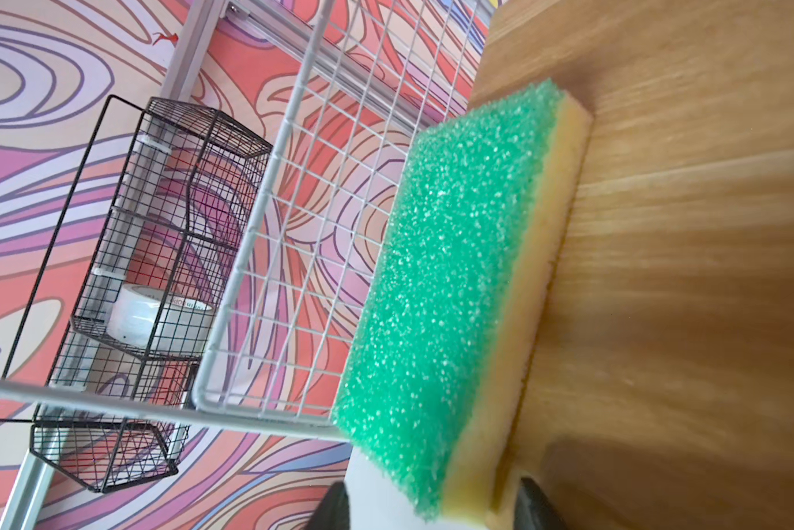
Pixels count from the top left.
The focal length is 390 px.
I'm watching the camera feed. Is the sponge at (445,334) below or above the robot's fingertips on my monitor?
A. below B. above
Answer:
B.
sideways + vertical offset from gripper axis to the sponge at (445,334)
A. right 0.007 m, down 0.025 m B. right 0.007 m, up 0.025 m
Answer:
B.
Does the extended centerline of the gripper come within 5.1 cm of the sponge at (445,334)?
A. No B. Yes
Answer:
B.
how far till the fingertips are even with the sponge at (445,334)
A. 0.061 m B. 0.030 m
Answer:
B.
